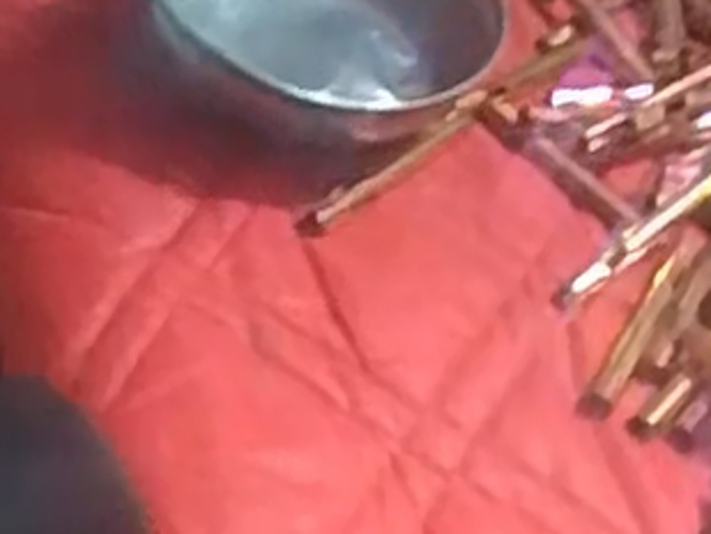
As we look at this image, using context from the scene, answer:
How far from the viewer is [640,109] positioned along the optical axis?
630 millimetres

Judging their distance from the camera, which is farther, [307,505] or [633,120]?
[633,120]

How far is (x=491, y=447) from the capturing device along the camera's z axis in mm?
524

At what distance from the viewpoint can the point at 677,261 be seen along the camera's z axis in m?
0.589

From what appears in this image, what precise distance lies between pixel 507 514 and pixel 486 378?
54 millimetres

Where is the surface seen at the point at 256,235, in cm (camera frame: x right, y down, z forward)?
(-3.4, -1.1, 55.2)

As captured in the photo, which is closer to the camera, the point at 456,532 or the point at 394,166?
the point at 456,532

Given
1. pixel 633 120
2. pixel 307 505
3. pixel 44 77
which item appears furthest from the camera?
pixel 633 120

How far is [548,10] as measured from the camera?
0.694m

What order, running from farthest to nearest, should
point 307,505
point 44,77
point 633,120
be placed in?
point 633,120
point 44,77
point 307,505

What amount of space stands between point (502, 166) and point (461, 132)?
0.021 metres

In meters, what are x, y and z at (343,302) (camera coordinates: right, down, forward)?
(-0.004, 0.012, 0.548)

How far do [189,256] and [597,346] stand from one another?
0.467 ft

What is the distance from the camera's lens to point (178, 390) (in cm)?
49.5

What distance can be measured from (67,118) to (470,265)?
0.150m

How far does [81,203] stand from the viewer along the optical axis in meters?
0.556

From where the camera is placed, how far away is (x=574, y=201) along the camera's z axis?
605 millimetres

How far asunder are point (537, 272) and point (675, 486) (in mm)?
94

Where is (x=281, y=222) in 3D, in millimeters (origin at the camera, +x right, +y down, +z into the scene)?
(-26, -16, 561)

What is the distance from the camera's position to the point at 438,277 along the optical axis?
56.8cm

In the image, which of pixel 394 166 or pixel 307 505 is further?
pixel 394 166

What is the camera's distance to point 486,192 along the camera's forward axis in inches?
23.52

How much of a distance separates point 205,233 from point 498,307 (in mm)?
105
